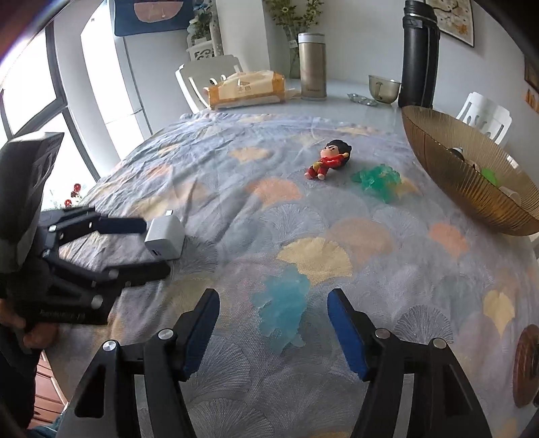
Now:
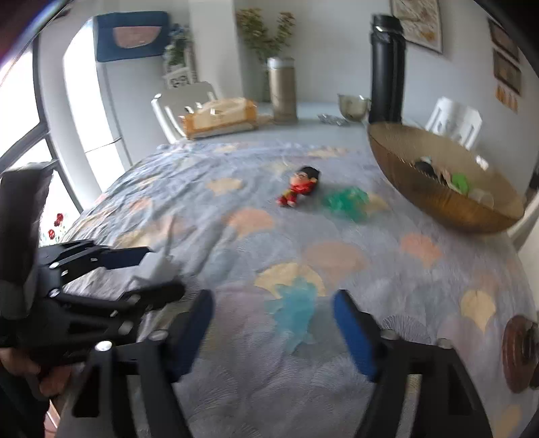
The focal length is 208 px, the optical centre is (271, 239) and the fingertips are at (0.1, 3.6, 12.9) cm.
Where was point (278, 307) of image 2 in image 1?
[300, 284]
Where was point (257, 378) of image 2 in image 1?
[273, 362]
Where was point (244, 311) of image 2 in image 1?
[264, 286]
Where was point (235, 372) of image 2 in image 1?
[249, 353]
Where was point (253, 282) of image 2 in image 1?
[276, 254]
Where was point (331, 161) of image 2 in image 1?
[361, 139]
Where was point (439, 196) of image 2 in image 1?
[473, 186]
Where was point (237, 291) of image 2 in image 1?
[258, 264]
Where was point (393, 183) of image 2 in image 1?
[425, 166]
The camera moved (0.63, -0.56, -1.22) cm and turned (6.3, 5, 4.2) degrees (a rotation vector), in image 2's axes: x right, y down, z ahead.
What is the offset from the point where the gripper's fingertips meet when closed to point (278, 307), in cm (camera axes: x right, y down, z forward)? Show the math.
Same point in image 1: (300, 284)
Lens distortion: small
Without the rotation = (300, 284) rotated by (-6.3, -5, -4.2) degrees = (286, 306)
Parallax in x = 286 − 278 = 8 px, too small to triangulate
Estimated depth ≈ 14.9 cm
Right of the camera = (x − centre x) × depth / focal length = (278 − 271) × 14.9 / 208 = 0.5 cm
Down from the camera = (y − centre y) × depth / focal length = (307 − 239) × 14.9 / 208 = 4.9 cm
From the fingertips = (right, down, depth) − fingertips = (0.5, 4.9, 14.9) − (0.1, 3.6, 12.9) = (0.4, 1.3, 2.0) cm
Would the fingertips close on that exact spot? no
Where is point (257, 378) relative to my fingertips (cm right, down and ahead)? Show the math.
Same point in image 1: (273, 362)
Lens distortion: too large to triangulate
Estimated depth ≈ 11.2 cm
Right of the camera ≈ -0.9 cm
Down from the camera ≈ 8.9 cm
From the fingertips = (right, down, depth) − fingertips = (-0.9, 8.9, 11.2) − (0.1, 3.6, 12.9) = (-1.0, 5.3, -1.7) cm
Would the fingertips close on that exact spot? no
